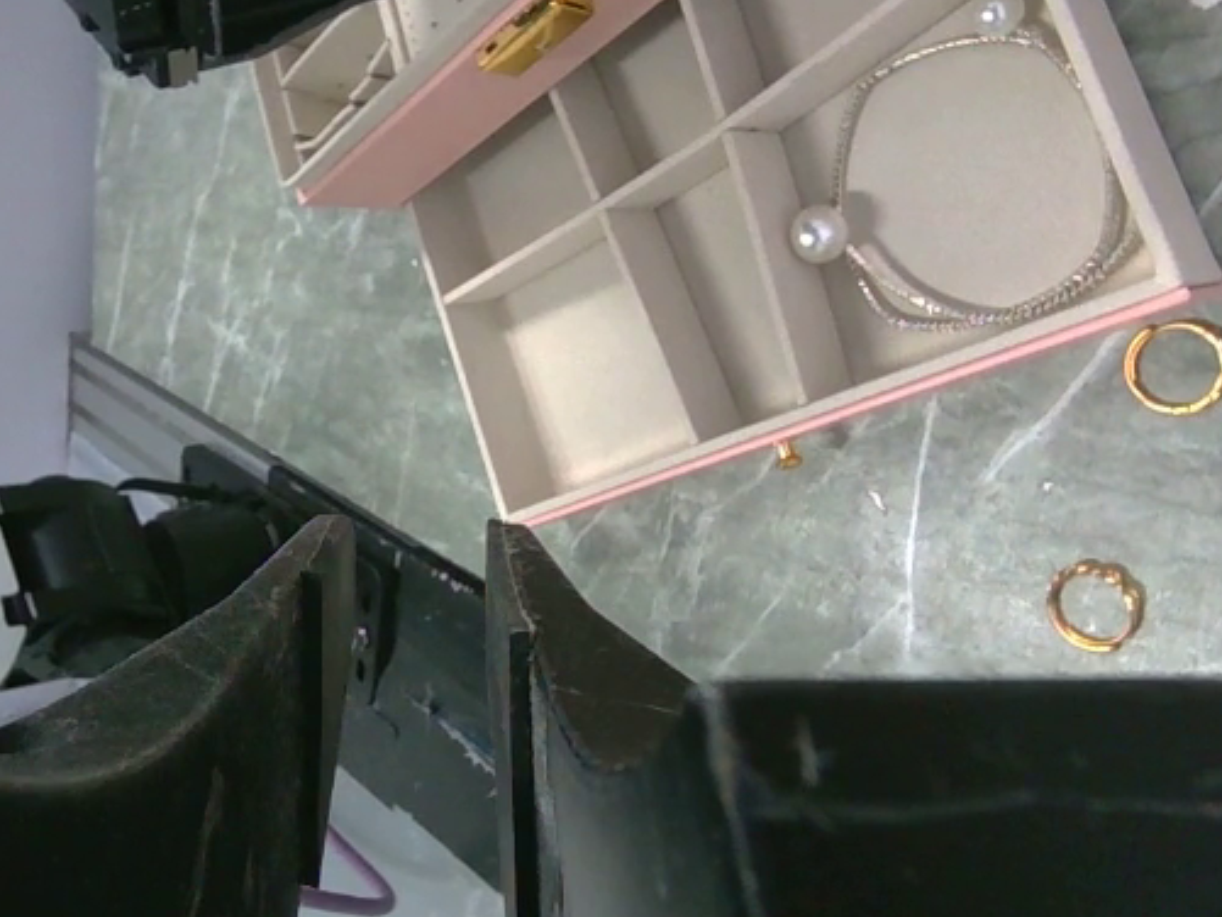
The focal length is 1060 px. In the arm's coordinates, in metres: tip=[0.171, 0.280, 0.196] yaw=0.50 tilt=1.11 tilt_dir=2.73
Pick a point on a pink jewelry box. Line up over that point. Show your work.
Pink jewelry box: at (608, 176)
Going straight down, the gripper lands at: (1009, 451)
Offset right in the image: about -0.110 m
Offset up in the image: about 0.077 m
Image right, in the arm's axes = (cos(yaw), sin(yaw)) = (cos(0.50), sin(0.50)) = (0.878, 0.479)
Image up, in the arm's axes = (-sin(yaw), cos(yaw)) = (-0.479, 0.878)
Move = offset right * image right + offset up * image up = -0.110 * (0.878, 0.479) + 0.077 * (-0.479, 0.878) = (-0.133, 0.015) m
Goal = tip + move = (0.171, 0.280) + (-0.133, 0.015) = (0.038, 0.295) m
Distance to move = sqrt((-0.133)^2 + 0.015^2) = 0.134 m
Lined up to begin with (within 0.02 m)? 0.134 >= 0.02, so no
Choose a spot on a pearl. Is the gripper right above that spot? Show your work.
Pearl: at (823, 225)
Going straight down, the gripper lands at: (1009, 451)
Offset right in the image: about -0.040 m
Offset up in the image: about 0.057 m
Image right, in the arm's axes = (cos(yaw), sin(yaw)) = (cos(0.50), sin(0.50)) = (0.878, 0.479)
Image up, in the arm's axes = (-sin(yaw), cos(yaw)) = (-0.479, 0.878)
Move = offset right * image right + offset up * image up = -0.040 * (0.878, 0.479) + 0.057 * (-0.479, 0.878) = (-0.062, 0.031) m
Goal = tip + move = (0.171, 0.280) + (-0.062, 0.031) = (0.109, 0.311) m
Distance to move = sqrt((-0.062)^2 + 0.031^2) = 0.069 m
Lined up (within 0.02 m)? 0.069 >= 0.02, so no
